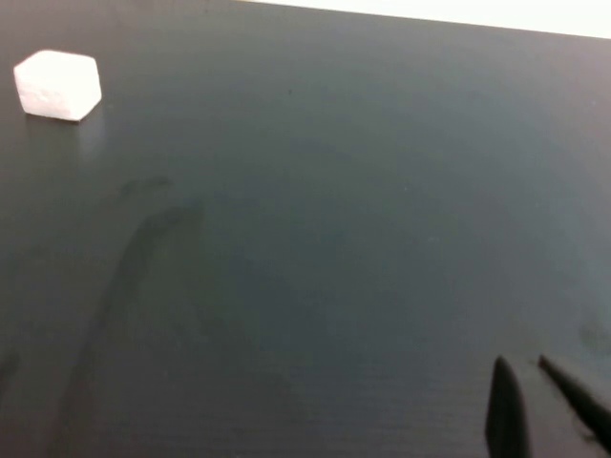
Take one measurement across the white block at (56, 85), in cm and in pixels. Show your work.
Physical size ≈ 3.2 cm
Opposite edges: (52, 116), (62, 52)
Size in pixels = √((62 - 52)² + (116 - 52)²) = 65 px
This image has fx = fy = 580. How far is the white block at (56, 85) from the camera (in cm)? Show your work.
Distance = focal length × physical size / size in pixels = 580 × 3.2 / 65 = 28.6 cm
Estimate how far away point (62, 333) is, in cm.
19.2
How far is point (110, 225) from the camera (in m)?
0.233
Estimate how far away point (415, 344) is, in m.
0.205
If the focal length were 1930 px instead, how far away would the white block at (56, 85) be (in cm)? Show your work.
Distance = focal length × physical size / size in pixels = 1930 × 3.2 / 65 = 95.0 cm
